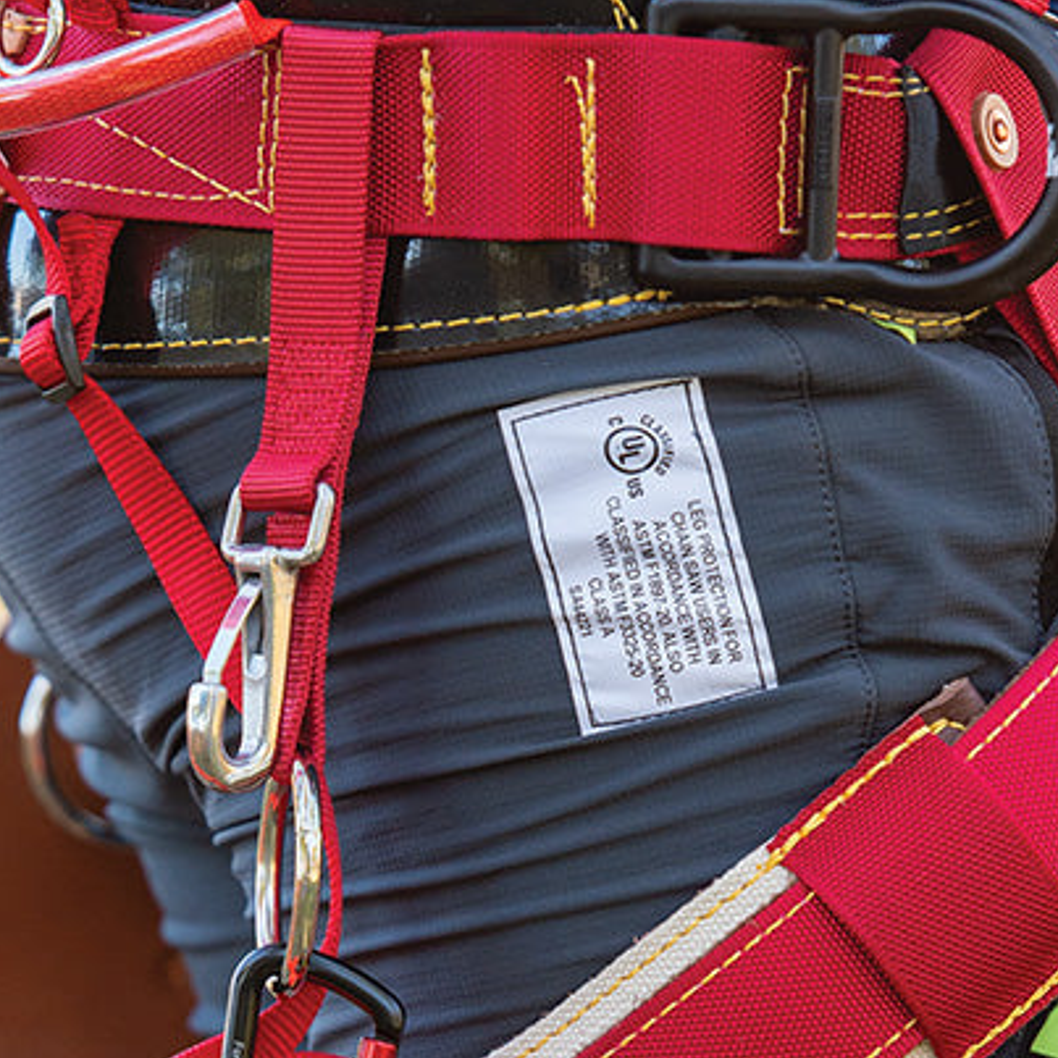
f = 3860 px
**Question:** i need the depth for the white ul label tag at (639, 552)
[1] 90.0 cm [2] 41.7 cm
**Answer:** 1

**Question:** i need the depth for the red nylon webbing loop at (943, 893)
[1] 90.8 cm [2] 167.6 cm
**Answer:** 1

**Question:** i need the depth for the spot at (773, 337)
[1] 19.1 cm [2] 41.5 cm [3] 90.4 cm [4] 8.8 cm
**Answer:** 3

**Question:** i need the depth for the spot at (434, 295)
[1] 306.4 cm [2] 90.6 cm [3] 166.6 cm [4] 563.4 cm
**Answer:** 2

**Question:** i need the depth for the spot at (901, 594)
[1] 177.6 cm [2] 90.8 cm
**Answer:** 2

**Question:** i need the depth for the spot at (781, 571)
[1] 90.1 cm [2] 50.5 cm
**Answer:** 1

